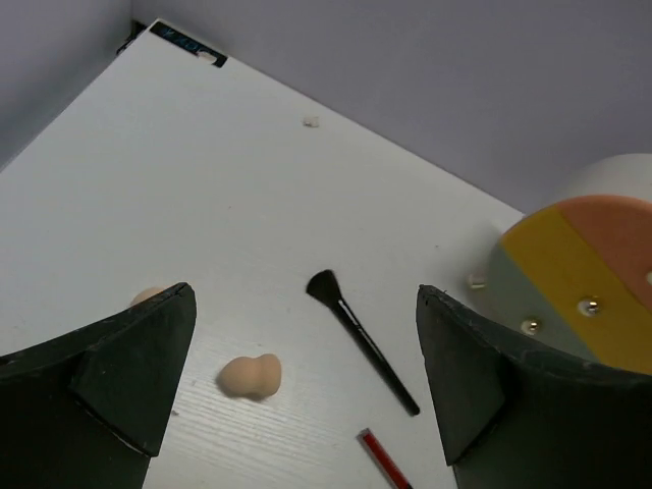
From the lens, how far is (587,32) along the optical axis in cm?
47.7

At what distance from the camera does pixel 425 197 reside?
0.628 metres

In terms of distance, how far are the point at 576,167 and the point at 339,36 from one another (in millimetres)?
418

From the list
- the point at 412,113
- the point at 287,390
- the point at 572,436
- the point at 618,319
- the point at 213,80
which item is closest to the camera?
the point at 572,436

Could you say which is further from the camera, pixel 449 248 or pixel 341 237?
pixel 449 248

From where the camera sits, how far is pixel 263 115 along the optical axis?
571 millimetres

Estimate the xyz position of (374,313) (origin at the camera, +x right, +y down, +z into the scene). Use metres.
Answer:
(0.068, 0.079, 0.486)

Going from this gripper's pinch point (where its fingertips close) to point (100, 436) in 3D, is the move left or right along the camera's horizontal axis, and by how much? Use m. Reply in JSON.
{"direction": "left", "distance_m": 0.042}

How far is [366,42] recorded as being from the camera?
54.8 cm

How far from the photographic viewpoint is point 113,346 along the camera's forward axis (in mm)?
92

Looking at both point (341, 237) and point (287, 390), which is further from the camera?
point (341, 237)

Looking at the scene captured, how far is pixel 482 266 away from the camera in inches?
23.79

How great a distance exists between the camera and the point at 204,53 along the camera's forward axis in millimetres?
584

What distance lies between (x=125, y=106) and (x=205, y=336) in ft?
0.993

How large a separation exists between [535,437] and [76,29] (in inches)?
23.88

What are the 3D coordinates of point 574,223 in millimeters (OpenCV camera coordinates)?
(272, -26, 422)

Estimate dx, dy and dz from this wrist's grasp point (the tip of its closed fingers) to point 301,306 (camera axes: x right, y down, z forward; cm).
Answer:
(-1.4, 4.8, 30.2)

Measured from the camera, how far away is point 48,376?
0.070 m

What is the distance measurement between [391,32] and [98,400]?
22.32 inches

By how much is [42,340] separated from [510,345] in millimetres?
379

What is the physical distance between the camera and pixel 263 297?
1.437 feet

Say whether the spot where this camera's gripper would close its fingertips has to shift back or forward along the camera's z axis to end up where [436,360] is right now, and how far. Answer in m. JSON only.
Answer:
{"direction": "back", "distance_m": 0.026}

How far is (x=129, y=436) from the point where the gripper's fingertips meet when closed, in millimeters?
72

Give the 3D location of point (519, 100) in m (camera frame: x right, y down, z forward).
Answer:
(0.284, -0.210, 0.561)

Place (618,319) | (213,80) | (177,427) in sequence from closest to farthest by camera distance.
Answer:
(177,427), (618,319), (213,80)

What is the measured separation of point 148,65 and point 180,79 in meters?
0.044

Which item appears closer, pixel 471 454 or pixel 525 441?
pixel 525 441
